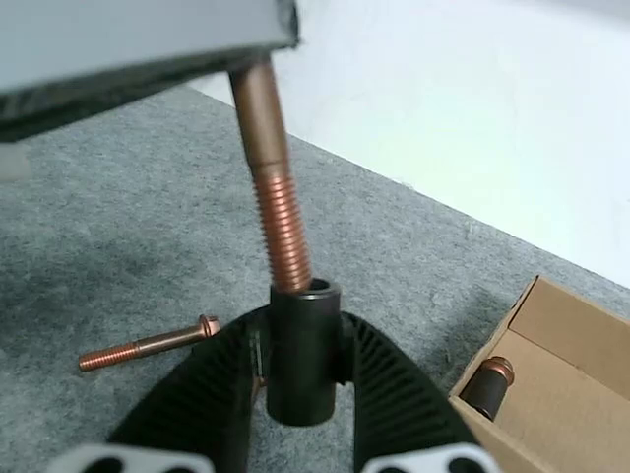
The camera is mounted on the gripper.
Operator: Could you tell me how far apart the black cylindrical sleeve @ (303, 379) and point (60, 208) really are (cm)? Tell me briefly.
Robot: The straight-line distance between the black cylindrical sleeve @ (303, 379) and point (60, 208) is 30.1 cm.
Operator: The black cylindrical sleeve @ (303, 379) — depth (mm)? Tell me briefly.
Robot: The distance from the camera to the black cylindrical sleeve @ (303, 379) is 115 mm.
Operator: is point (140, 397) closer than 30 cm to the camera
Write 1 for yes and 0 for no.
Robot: 1
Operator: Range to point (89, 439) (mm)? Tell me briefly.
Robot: In this image, the depth of point (89, 439) is roughly 201 mm.
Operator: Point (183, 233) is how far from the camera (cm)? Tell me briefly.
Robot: From the viewpoint of this photo, point (183, 233) is 34.3 cm away.
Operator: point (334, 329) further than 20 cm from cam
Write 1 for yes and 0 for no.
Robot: 0
